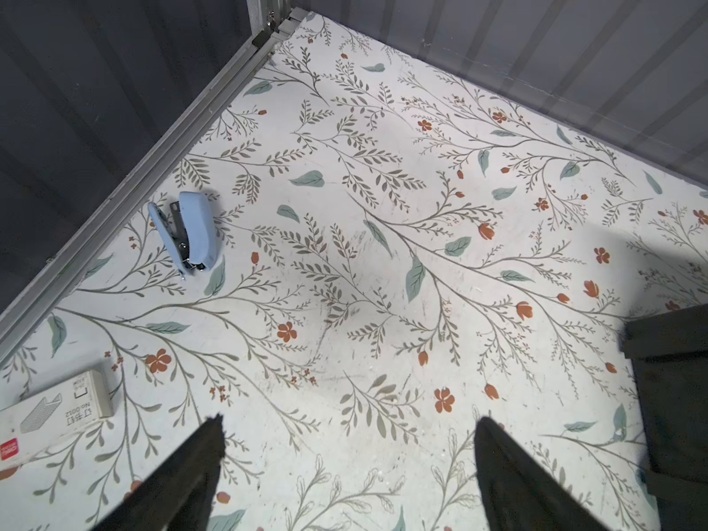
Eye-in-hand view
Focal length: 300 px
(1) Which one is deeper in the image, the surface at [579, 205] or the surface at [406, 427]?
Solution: the surface at [579, 205]
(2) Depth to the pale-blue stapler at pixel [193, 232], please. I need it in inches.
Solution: 8.6 inches
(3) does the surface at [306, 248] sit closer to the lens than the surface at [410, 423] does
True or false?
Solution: false
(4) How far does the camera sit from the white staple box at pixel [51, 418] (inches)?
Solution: 6.8 inches
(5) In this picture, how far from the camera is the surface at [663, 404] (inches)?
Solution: 9.1 inches
